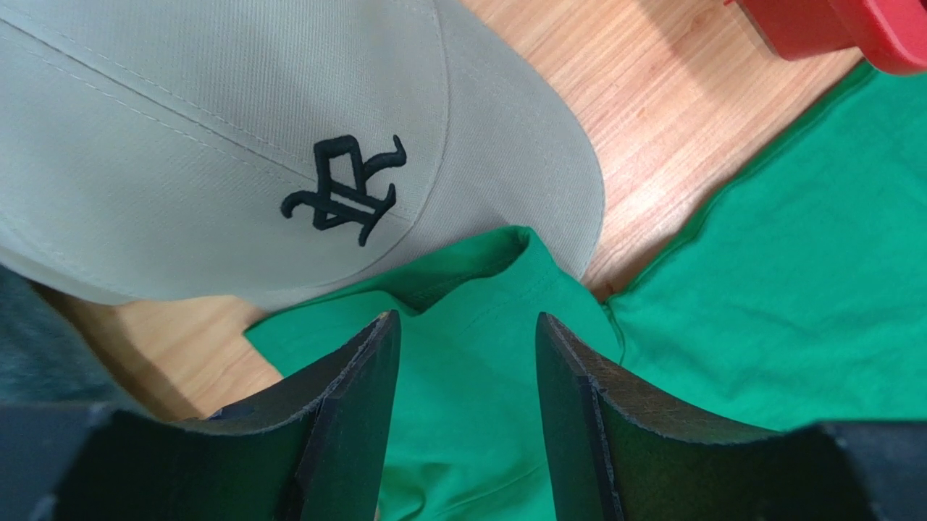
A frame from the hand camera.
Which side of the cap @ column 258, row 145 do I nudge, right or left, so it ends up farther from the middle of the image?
right

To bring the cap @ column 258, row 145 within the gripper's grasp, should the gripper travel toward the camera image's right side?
no

